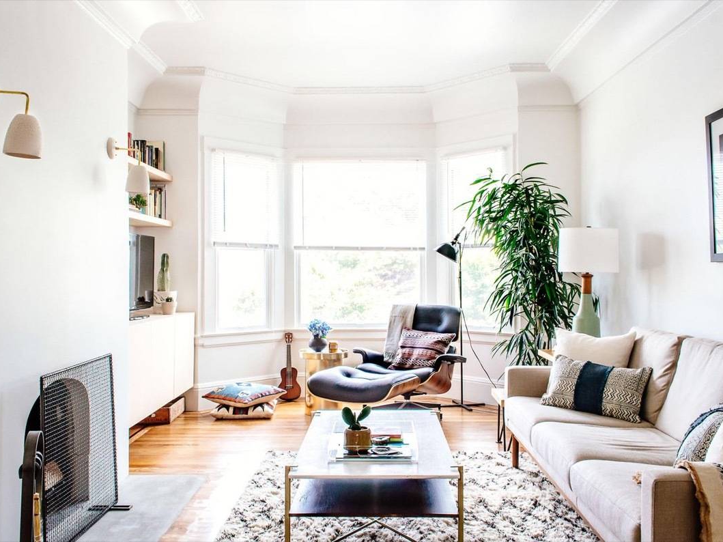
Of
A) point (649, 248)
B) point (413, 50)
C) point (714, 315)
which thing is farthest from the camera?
point (413, 50)

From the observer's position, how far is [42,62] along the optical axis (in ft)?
8.30

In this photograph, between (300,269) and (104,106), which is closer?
(104,106)

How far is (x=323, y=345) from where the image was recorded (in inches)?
196

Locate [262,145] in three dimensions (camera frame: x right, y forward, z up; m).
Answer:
(-0.95, 5.38, 1.21)

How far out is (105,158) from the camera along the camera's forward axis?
10.2 ft

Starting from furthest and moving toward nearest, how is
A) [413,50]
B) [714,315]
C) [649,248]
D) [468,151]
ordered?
[468,151] > [413,50] > [649,248] > [714,315]

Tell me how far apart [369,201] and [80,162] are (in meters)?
3.06

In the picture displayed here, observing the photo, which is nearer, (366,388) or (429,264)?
(366,388)

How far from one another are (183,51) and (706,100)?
3.65 m

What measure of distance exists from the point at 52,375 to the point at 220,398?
235 centimetres

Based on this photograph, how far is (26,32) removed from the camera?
241 cm

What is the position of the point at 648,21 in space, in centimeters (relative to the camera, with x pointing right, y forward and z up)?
(178, 338, 154)

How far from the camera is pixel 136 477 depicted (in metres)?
3.32

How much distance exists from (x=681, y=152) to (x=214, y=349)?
3952 millimetres

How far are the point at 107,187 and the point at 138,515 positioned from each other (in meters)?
1.74

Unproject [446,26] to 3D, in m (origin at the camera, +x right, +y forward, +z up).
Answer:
(0.60, 3.91, 1.73)

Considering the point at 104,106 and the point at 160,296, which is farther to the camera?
the point at 160,296

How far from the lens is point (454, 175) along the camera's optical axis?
5.31 meters

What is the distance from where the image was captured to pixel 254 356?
5.29 m

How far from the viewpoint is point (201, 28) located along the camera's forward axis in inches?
156

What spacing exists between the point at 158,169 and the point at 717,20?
4.11 meters

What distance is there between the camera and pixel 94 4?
9.58 feet
